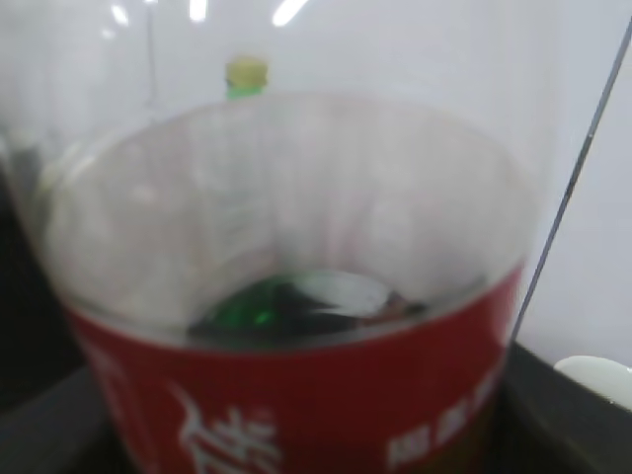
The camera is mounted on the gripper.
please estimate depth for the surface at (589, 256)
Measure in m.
0.406 metres
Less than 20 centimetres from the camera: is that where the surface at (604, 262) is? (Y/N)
N
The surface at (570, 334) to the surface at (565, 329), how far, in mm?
5 millimetres
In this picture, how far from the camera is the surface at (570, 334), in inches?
15.4 inches
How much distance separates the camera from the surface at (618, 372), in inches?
12.6 inches
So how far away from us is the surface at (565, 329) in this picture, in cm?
39.4 centimetres
